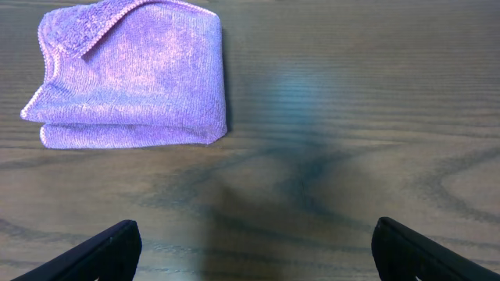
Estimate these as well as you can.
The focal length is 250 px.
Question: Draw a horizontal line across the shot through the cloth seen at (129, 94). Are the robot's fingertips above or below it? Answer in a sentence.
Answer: The robot's fingertips appear below the cloth seen at (129, 94) in the shot.

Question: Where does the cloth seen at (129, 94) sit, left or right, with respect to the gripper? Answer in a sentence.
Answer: The lateral correction needed for the cloth seen at (129, 94) is to the left.

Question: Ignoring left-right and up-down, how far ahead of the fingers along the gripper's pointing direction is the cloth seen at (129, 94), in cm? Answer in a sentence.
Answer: The forward distance from the fingertips along the gripper's axis to the cloth seen at (129, 94) is 12.6 centimetres.

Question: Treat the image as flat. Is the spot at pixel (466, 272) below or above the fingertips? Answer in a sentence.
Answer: In the image, the spot at pixel (466, 272) is below the fingertips.

